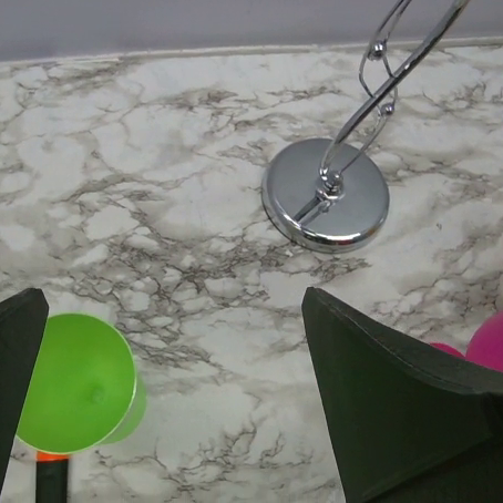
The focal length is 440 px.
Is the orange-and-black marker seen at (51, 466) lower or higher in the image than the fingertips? Lower
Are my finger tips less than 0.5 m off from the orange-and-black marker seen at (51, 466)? Yep
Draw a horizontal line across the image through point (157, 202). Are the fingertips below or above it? Below
